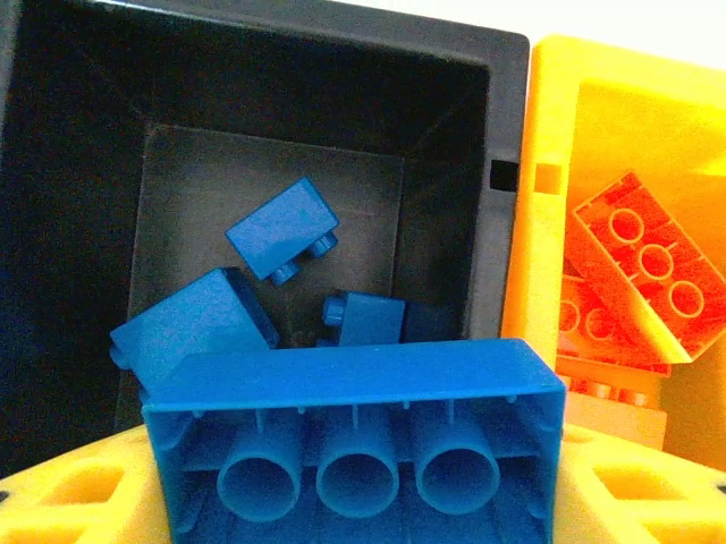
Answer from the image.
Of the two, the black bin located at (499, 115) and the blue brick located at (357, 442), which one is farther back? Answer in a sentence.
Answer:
Depth comparison of the black bin located at (499, 115) and the blue brick located at (357, 442): the farther is the black bin.
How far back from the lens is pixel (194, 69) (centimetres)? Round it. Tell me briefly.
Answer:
Looking through the camera, pixel (194, 69) is about 12 cm away.
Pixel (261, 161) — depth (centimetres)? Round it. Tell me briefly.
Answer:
Pixel (261, 161) lies at roughly 17 cm from the camera.
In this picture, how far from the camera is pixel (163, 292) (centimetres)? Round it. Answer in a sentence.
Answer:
From where the picture was taken, pixel (163, 292) is about 16 cm away.
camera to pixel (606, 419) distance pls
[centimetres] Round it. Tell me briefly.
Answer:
Pixel (606, 419) appears at a camera distance of 15 cm.
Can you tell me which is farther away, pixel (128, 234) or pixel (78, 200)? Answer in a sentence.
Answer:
Ranking pixel (128, 234) and pixel (78, 200) by depth, the farther comes out as pixel (128, 234).
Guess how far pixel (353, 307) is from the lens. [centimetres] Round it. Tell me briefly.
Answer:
From the lens, pixel (353, 307) is about 14 cm away.
